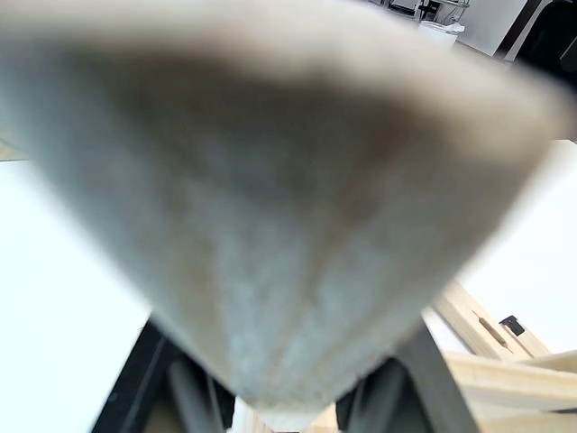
Of the surface at column 16, row 345 and the surface at column 506, row 148, the lower depth value goes to the surface at column 506, row 148.
Out of the surface at column 142, row 211 and the surface at column 499, row 391, the one further from the camera is the surface at column 499, row 391.
In this image, the depth of the surface at column 33, row 290 is roughly 22 cm.
The distance between the lens and the surface at column 155, row 78 is 5 cm.
The distance from the camera to the surface at column 54, row 288 is 23 cm.
